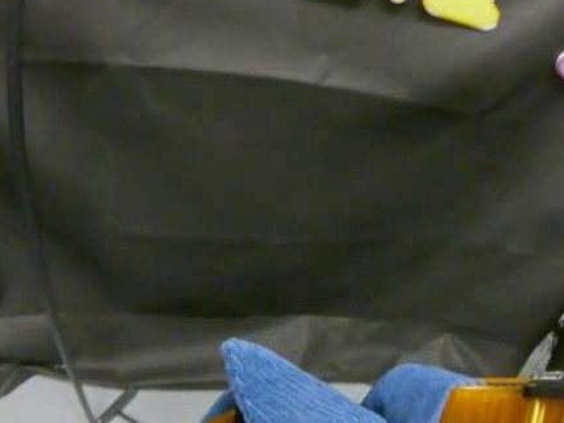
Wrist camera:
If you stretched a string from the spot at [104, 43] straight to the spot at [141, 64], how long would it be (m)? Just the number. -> 0.065
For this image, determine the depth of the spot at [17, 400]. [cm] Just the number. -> 86.3
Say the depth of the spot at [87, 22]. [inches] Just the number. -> 18.5
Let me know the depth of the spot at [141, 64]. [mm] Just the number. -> 523
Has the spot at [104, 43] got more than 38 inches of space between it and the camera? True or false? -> False
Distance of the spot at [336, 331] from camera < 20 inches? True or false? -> False
